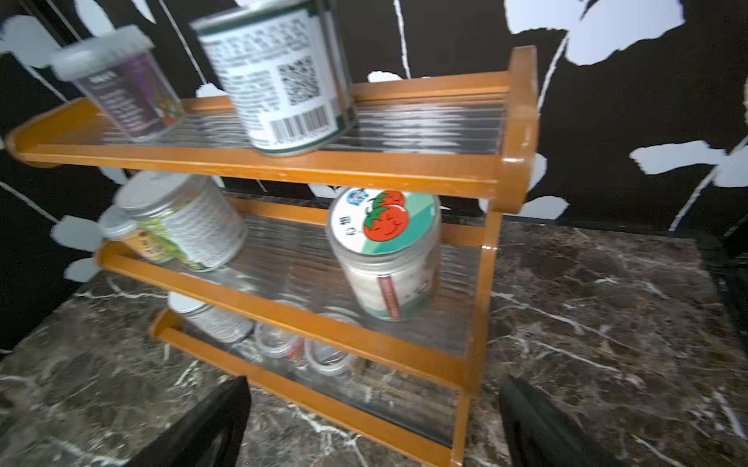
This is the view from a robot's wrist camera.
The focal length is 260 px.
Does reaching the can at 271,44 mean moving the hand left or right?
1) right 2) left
2
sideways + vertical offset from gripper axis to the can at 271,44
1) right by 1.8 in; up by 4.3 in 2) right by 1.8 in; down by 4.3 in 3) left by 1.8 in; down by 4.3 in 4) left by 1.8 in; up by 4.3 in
4
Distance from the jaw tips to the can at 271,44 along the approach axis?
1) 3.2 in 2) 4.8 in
1
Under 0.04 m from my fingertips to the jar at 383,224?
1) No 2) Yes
1
